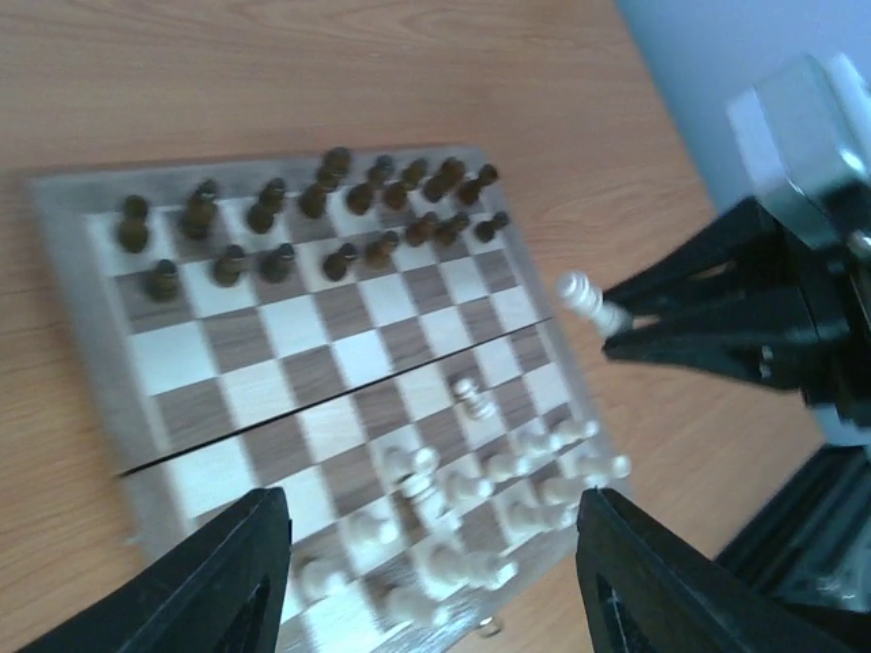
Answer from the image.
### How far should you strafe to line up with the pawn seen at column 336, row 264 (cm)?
Should be 5.3 centimetres to the left.

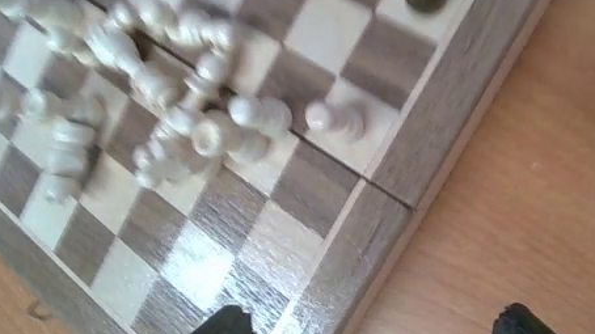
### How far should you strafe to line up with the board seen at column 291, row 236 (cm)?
Should be 3.3 centimetres to the left.

